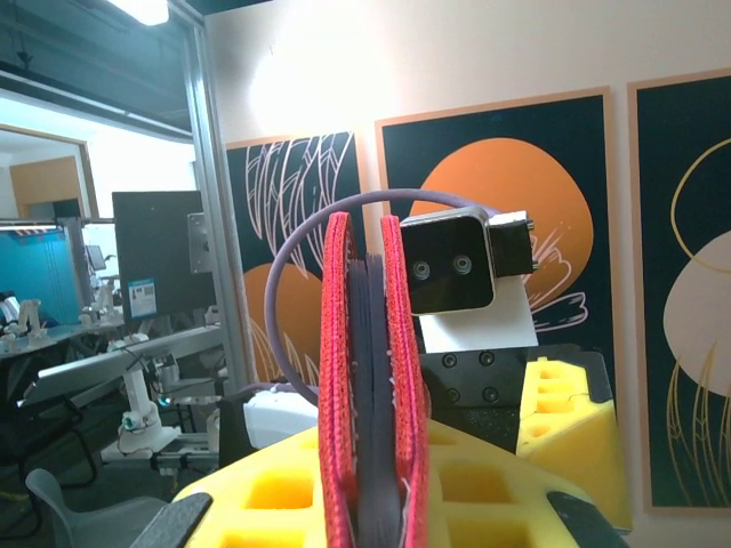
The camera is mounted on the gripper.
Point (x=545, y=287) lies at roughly 66 centimetres from the camera.
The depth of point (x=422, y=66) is 65 centimetres.
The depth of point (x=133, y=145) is 512 centimetres.
